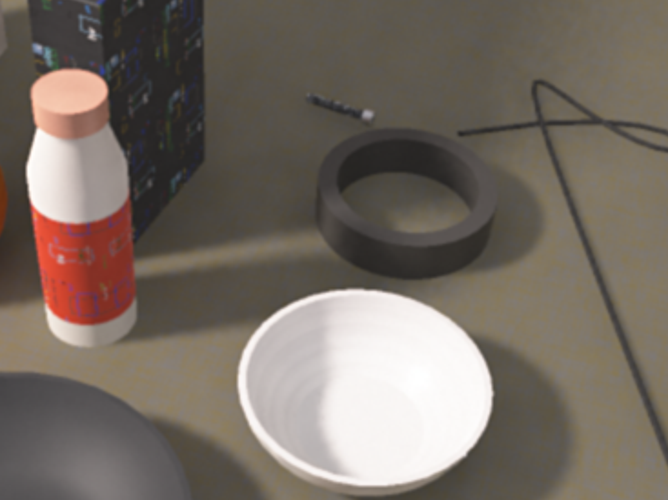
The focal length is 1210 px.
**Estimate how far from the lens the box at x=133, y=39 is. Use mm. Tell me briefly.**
The box at x=133, y=39 has a depth from the camera of 552 millimetres.

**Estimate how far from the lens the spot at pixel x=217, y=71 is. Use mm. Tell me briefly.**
The spot at pixel x=217, y=71 has a depth from the camera of 742 millimetres.

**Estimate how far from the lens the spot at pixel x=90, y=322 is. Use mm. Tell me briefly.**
The spot at pixel x=90, y=322 has a depth from the camera of 563 millimetres.

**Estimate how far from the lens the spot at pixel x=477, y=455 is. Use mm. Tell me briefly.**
The spot at pixel x=477, y=455 has a depth from the camera of 543 millimetres.

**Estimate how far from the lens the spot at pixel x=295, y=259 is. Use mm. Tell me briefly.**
The spot at pixel x=295, y=259 has a depth from the camera of 628 millimetres.

